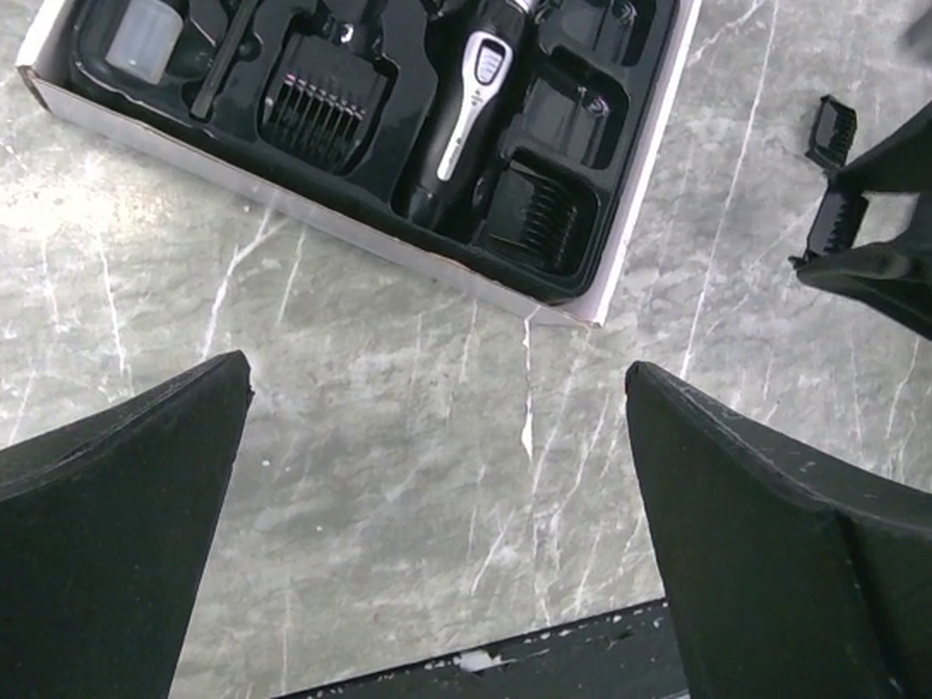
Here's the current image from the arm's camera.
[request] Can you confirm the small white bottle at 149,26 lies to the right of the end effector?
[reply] No.
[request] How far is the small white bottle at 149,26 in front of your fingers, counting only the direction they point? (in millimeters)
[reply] 167 millimeters.
